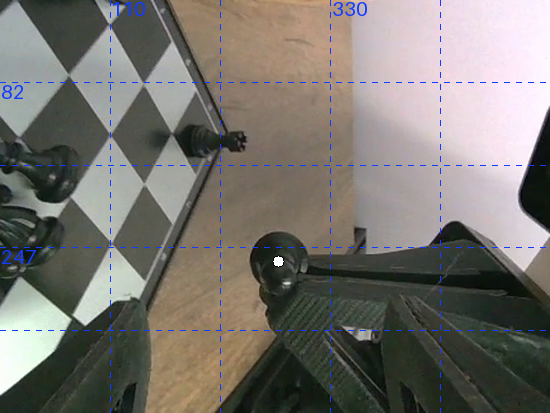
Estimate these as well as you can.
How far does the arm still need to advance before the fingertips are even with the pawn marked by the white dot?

3.0cm

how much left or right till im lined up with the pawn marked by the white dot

0.3cm right

